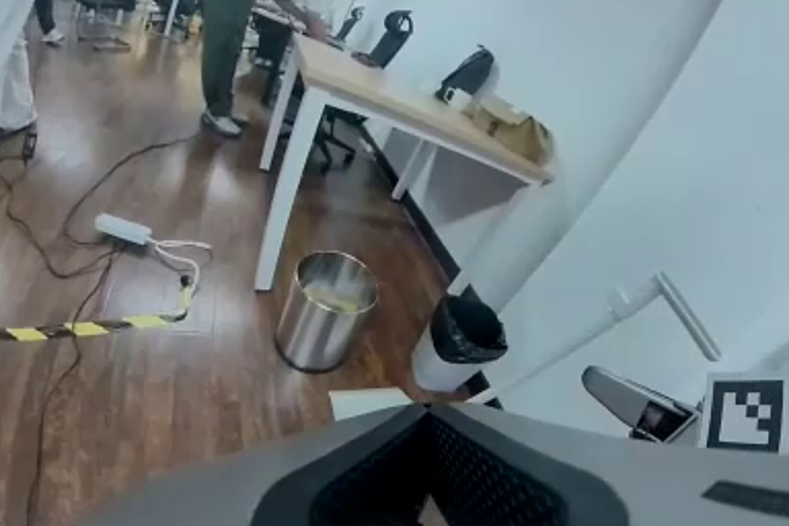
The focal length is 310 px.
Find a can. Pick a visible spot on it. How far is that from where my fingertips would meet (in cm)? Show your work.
Where the fingertips would meet: at (453, 384), depth ≈ 11.0 cm
Can: at (323, 309), depth ≈ 74.0 cm
Forward = object depth - fingertip depth = 74.0 - 11.0 = 63.0 cm
Right of the fingertips ≈ -27.8 cm
Down from the fingertips ≈ 11.5 cm
Total distance = √(forward² + right² + down²) = √(63.0² + (-27.8)² + 11.5²) = 69.8 cm
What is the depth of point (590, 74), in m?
1.109
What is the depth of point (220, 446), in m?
0.578
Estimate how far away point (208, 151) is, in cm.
148.8
